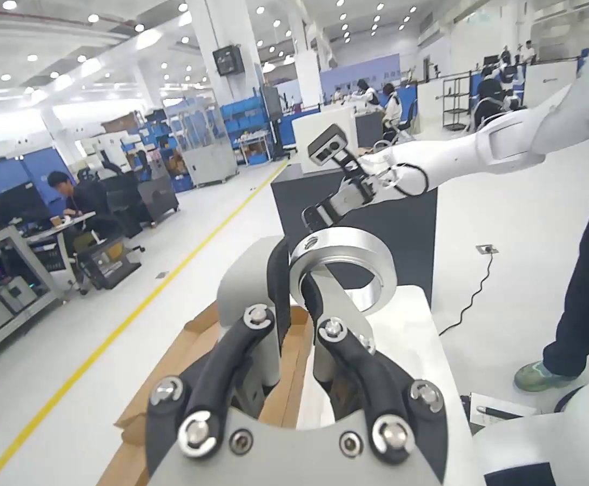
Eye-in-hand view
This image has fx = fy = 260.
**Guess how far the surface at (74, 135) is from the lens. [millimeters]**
It's roughly 6295 millimeters from the lens.

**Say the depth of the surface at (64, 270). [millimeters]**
Estimated at 2859 millimeters.

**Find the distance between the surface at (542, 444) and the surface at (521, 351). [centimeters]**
The distance is about 76.6 centimeters.

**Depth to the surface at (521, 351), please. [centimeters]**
115.4 centimeters.

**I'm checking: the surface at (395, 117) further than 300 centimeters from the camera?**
yep

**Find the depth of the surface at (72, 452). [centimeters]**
115.6 centimeters.

